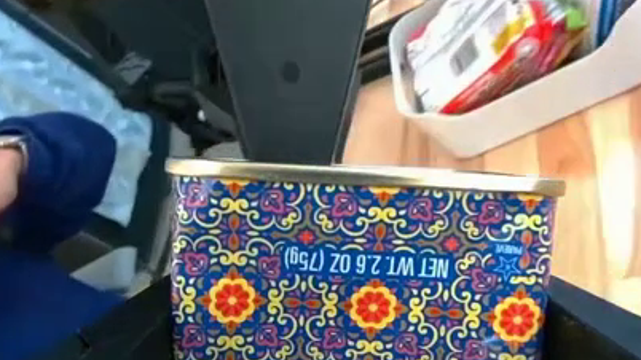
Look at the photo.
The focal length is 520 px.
the depth at pixel [334, 140] in cm?
7.8cm
please estimate depth for pixel [616, 225]
Answer in cm.
35.8cm
Please tell me the depth of pixel [412, 340] as seen from the camera. Answer in cm.
7.7cm
Find the distance between pixel [338, 263] and the camera. Answer in cm.
7.6cm
